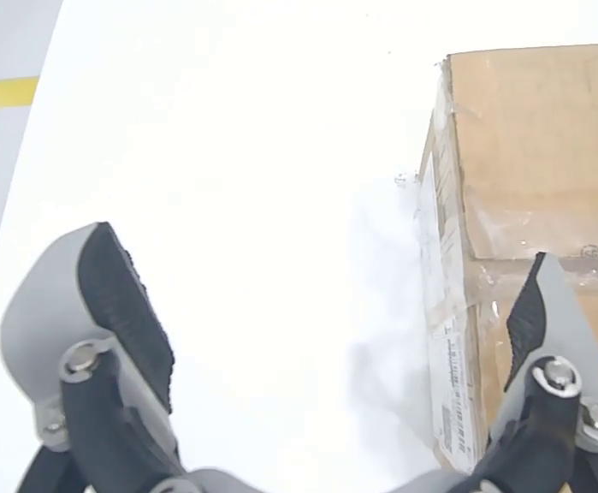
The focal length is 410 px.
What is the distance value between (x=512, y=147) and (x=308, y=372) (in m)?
0.237

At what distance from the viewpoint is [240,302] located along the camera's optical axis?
0.369 meters

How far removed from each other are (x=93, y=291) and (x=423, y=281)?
28.7 centimetres

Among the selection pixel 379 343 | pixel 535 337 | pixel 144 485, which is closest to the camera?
pixel 144 485

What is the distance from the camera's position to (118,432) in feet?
0.237

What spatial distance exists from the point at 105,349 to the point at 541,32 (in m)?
0.470

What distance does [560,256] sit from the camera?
18.1 centimetres

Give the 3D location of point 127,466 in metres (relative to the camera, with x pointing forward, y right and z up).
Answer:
(0.068, -0.028, -0.036)

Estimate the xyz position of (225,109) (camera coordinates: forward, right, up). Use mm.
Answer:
(421, -75, 141)

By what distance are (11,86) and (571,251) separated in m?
1.533

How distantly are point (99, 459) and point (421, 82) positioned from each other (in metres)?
0.408

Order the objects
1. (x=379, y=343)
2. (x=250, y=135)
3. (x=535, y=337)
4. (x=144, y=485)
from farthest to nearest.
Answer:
(x=250, y=135), (x=379, y=343), (x=535, y=337), (x=144, y=485)

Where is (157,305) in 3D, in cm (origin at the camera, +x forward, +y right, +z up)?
(38.2, -12.8, -5.4)

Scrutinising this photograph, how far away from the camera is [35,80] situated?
123.0 centimetres

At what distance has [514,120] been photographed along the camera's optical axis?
7.93 inches

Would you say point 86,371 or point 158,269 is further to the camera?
point 158,269

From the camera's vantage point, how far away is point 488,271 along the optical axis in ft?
0.605

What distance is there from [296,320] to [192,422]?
12.2 centimetres

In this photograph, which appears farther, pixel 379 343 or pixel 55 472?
pixel 379 343

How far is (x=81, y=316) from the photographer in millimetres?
90

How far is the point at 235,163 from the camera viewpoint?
40.3 centimetres

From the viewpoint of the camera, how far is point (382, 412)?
12.93 inches

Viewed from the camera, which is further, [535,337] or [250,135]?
[250,135]
